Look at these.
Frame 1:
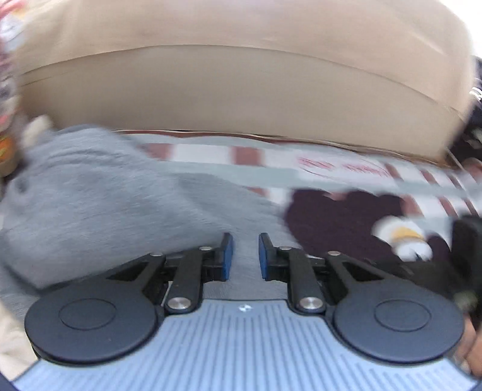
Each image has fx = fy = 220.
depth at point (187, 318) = 60 millimetres.
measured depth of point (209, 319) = 60 millimetres.
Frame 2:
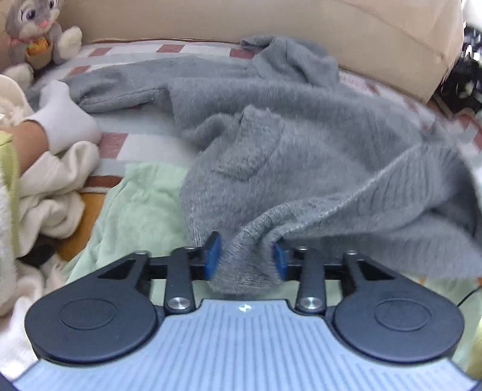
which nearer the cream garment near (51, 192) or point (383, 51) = The cream garment near (51, 192).
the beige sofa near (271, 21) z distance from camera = 497 millimetres.
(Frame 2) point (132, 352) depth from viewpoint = 42 millimetres.
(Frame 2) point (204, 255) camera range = 107 millimetres.
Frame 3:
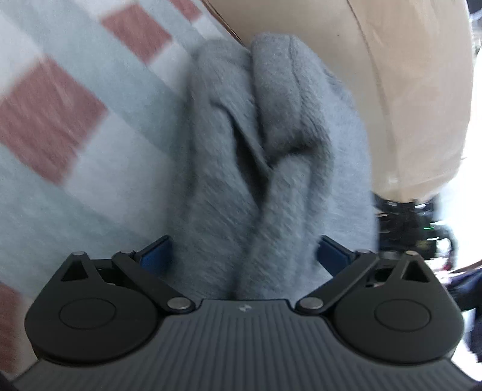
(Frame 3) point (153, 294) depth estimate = 69 millimetres.
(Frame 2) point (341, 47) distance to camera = 545 millimetres.
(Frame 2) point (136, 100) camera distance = 305 millimetres.
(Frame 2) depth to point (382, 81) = 618 millimetres.
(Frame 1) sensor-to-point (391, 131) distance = 504 millimetres.
